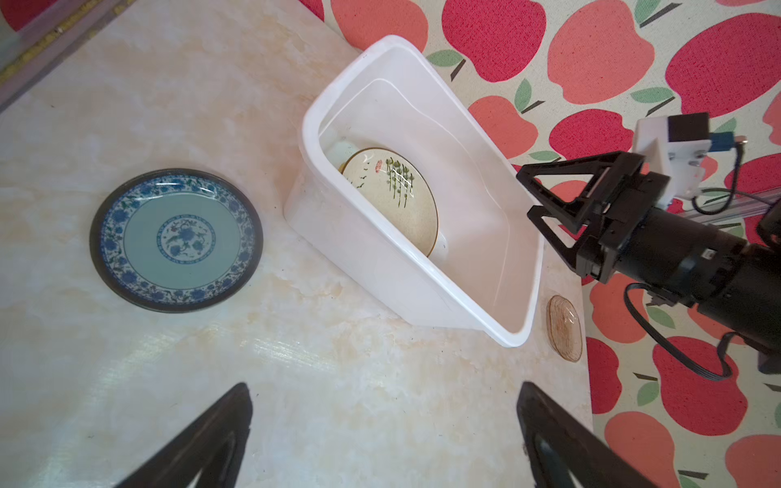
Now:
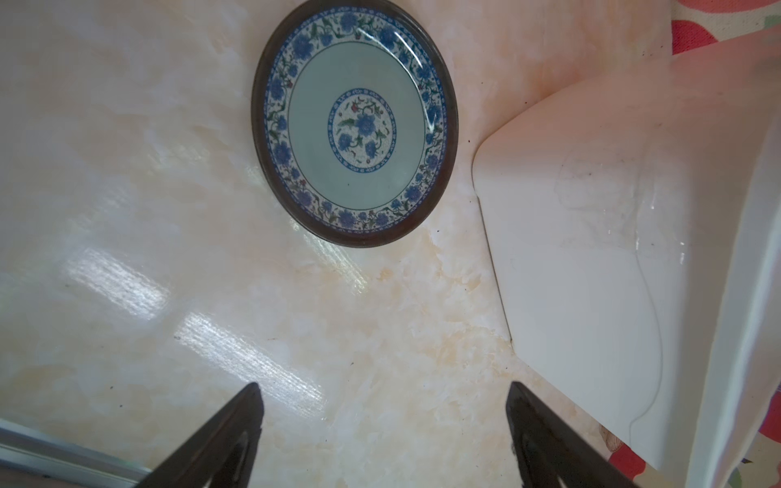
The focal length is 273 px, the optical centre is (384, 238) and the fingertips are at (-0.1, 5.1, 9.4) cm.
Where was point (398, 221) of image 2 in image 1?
[239, 277]
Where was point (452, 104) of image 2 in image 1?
[240, 195]
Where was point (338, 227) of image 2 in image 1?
[191, 302]
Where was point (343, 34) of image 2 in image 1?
[146, 197]
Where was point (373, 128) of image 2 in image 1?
[193, 233]
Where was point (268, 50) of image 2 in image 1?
[94, 227]
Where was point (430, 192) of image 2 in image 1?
[254, 249]
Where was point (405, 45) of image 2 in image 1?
[192, 182]
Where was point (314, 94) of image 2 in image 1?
[141, 235]
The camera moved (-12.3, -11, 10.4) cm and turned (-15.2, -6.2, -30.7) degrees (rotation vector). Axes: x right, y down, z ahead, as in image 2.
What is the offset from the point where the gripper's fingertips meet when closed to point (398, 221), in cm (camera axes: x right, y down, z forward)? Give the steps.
In image 1: (239, 277)
Lens distortion: small
Corrected for the turn = (239, 277) rotated by (15.2, 6.2, 30.7) degrees = (289, 137)
Parallax in x = 289 - 398 = -109 px
Pixels from centre = 289 - 384 = -95 px
Depth = (focal length * move right - pixels from centre * move ahead) / parallax = (273 * (-12.3) - (-95) * 10.4) / (-109) = (-3357.9 - (-988)) / (-109) = -2369.9 / (-109) = 21.7 cm
Right of the camera = (x - centre x) * depth / focal length = (398 - 384) * 21.7 / 273 = 1.1 cm
Down from the camera = (y - centre y) * depth / focal length = (221 - 238) * 21.7 / 273 = -1.4 cm
Offset = (right, down, depth) - fingertips = (1.1, -1.4, 21.7) - (-0.1, 5.1, 9.4) = (1.2, -6.5, 12.3) cm
Is that point where the fingertips would close? no
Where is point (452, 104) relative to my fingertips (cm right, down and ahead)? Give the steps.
In image 1: (240, 195)
Lens distortion: small
Corrected for the turn = (240, 195) rotated by (15.2, 6.2, 30.7) degrees = (325, 55)
Parallax in x = 325 - 452 = -127 px
Pixels from centre = 325 - 384 = -59 px
Depth = (focal length * move right - pixels from centre * move ahead) / parallax = (273 * (-12.3) - (-59) * 10.4) / (-127) = (-3357.9 - (-613.6)) / (-127) = -2744.3 / (-127) = 21.6 cm
Right of the camera ~ 5.4 cm
Down from the camera ~ -10.0 cm
Offset = (right, down, depth) - fingertips = (5.4, -10.0, 21.6) - (-0.1, 5.1, 9.4) = (5.5, -15.1, 12.2) cm
Is that point where the fingertips would close? no
